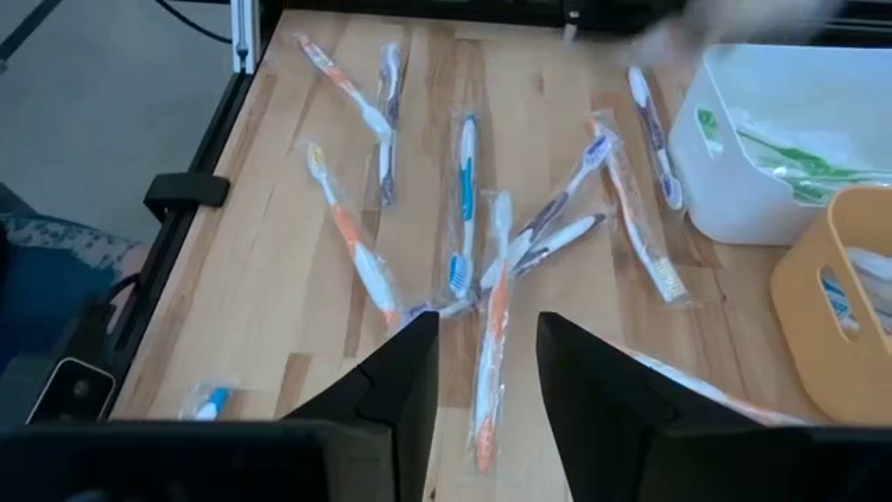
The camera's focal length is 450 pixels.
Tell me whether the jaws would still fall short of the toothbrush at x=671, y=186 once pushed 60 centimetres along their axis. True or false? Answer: false
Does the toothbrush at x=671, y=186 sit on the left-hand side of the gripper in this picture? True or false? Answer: false
